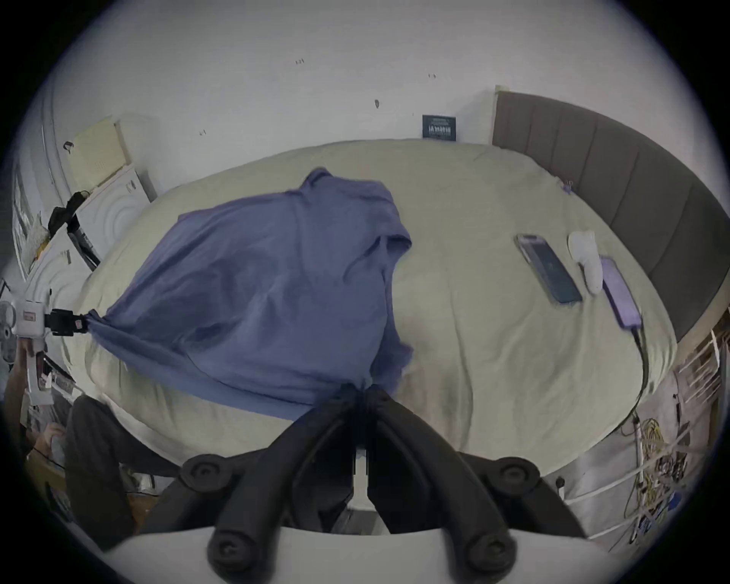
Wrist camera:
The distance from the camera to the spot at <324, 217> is 34 centimetres.
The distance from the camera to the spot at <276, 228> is 35 centimetres.
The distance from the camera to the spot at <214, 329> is 22 centimetres.
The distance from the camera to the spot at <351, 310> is 23 centimetres.
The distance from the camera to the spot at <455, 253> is 29 centimetres.
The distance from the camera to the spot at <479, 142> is 87 centimetres.
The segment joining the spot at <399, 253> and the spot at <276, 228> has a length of 22 centimetres.
